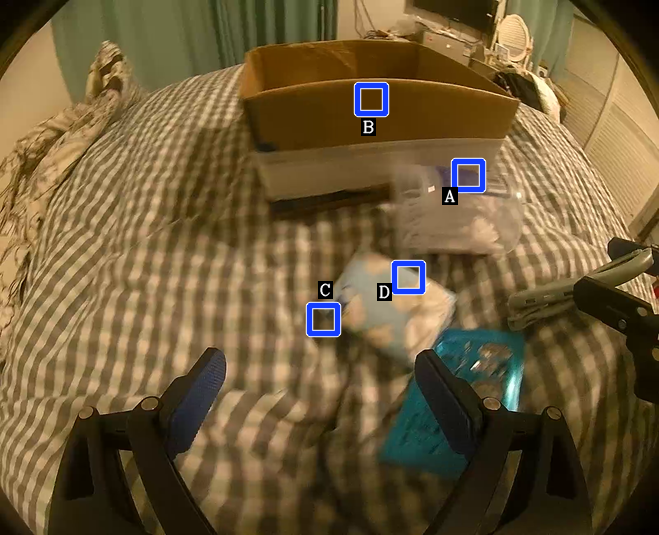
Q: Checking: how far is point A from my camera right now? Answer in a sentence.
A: Its depth is about 12.6 cm.
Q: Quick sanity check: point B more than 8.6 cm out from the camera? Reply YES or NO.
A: YES
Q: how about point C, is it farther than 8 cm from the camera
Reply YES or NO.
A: YES
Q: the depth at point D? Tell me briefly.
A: About 13.8 cm from the camera.
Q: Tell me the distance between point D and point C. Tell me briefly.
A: About 6.1 cm apart.
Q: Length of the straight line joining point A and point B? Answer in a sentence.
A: It comes to 7.3 cm.
